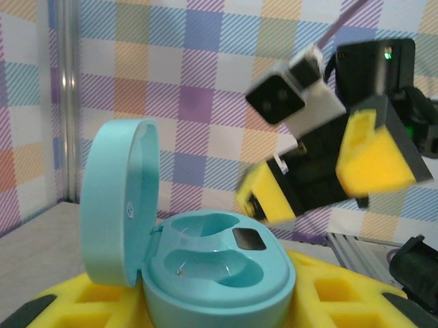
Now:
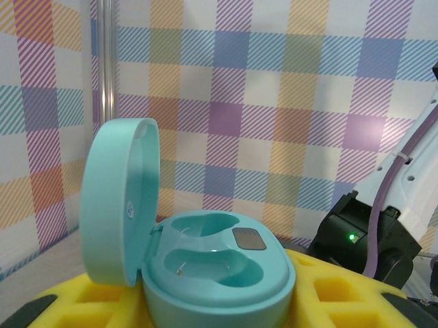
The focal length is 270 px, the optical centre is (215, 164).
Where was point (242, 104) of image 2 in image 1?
[214, 89]
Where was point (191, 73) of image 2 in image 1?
[160, 54]
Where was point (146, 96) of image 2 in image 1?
[111, 77]
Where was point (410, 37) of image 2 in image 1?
[383, 27]
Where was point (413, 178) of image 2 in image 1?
moved
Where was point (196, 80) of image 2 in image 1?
[165, 62]
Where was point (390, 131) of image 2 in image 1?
hidden
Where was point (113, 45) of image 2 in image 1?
[74, 19]
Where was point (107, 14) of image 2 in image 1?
out of view
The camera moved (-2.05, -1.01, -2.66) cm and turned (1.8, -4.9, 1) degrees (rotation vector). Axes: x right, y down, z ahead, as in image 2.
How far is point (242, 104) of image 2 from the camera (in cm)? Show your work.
Match in image 1: (214, 89)
Lens distortion: small
With the camera's turn undone = (214, 89) rotated by (-1.8, 4.9, -1) degrees = (236, 98)
Parallax in x = 236 - 242 = -6 px, too small to triangulate
Depth ≈ 70.9 cm
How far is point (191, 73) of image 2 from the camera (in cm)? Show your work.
Match in image 1: (160, 54)
Lens distortion: small
With the camera's turn undone = (160, 54) rotated by (-1.8, 4.9, -1) degrees = (182, 66)
Parallax in x = 182 - 191 = -9 px, too small to triangulate
Depth ≈ 71.5 cm
